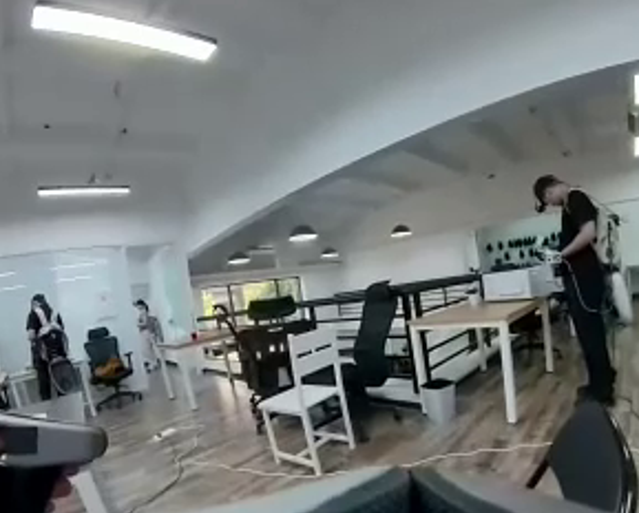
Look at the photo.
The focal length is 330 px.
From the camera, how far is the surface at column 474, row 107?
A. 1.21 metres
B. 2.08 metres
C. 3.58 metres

B.

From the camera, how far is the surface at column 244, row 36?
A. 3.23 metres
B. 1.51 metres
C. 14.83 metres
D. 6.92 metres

A.

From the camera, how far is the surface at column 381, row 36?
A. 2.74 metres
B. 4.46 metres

A.

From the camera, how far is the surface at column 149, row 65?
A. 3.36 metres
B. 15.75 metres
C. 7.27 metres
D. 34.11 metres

A.

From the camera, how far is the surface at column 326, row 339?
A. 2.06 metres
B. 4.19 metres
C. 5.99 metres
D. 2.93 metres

A.

